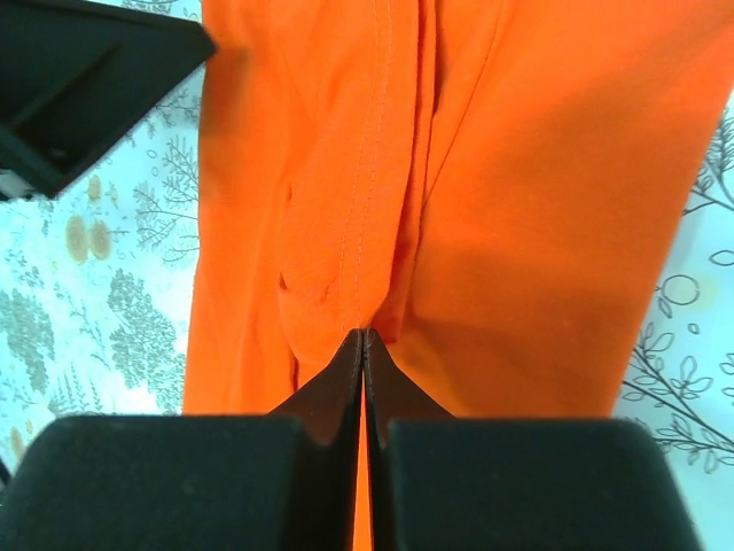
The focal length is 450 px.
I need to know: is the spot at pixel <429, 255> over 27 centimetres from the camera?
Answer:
No
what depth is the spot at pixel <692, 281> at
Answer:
13.0 centimetres
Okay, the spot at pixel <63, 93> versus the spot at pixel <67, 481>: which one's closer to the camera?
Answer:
The spot at pixel <67, 481>
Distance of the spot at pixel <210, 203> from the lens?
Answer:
23.4 centimetres
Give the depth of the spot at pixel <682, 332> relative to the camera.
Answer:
13.2 centimetres
